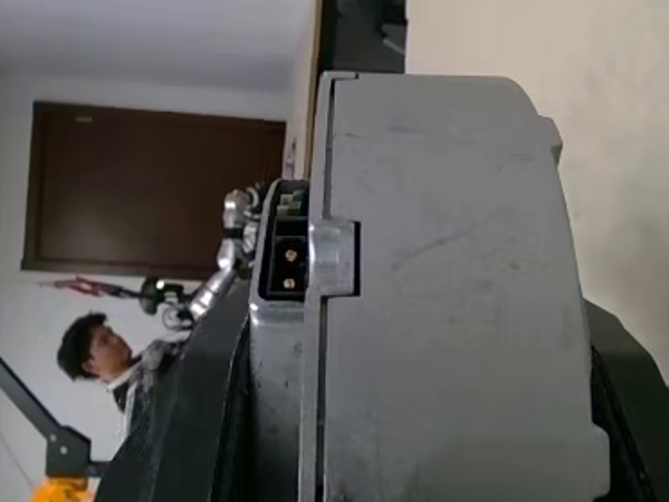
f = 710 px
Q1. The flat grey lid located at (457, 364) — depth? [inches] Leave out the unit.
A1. 2.7

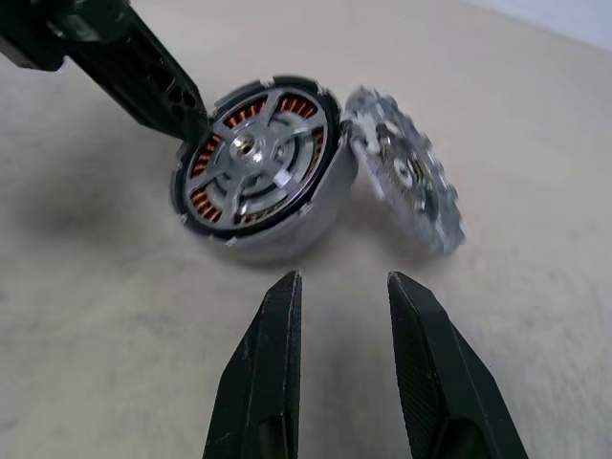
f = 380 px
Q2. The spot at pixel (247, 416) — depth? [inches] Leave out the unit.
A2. 2.4

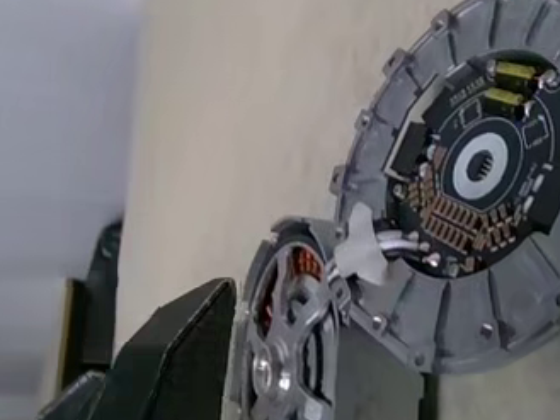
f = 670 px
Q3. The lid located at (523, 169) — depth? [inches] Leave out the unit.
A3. 4.9

